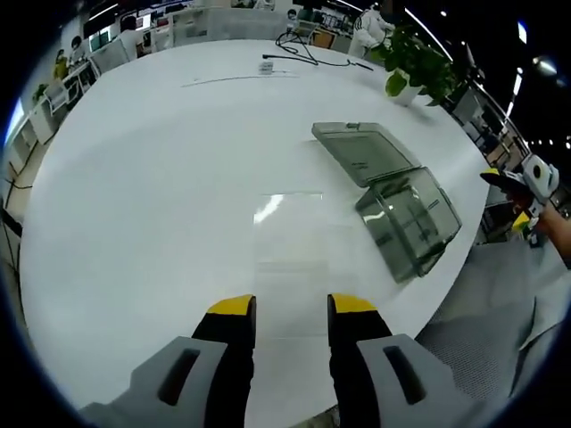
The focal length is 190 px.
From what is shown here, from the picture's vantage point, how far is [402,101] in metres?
0.516

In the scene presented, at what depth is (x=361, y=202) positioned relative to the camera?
21.1 centimetres

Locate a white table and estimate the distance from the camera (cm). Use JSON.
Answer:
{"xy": [133, 205], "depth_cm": 16.0}

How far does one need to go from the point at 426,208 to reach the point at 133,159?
1.527ft

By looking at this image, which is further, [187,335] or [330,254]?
[330,254]

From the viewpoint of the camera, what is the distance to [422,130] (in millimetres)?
467

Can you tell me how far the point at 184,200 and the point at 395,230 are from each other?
0.734ft

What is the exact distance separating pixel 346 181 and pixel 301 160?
6.8cm

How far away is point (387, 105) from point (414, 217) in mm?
438

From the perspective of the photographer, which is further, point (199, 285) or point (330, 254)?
point (330, 254)

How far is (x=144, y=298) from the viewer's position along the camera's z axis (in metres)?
0.123

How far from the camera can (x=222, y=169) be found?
210 millimetres

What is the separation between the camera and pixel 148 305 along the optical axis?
121mm

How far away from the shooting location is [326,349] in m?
0.141

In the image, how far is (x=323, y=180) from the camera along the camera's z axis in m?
0.236

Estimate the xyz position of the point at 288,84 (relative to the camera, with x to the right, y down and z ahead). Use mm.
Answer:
(-3, -305, 369)

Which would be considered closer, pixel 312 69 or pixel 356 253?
pixel 356 253

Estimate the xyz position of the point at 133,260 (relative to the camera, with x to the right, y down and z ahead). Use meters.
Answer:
(-0.156, 0.047, 0.135)
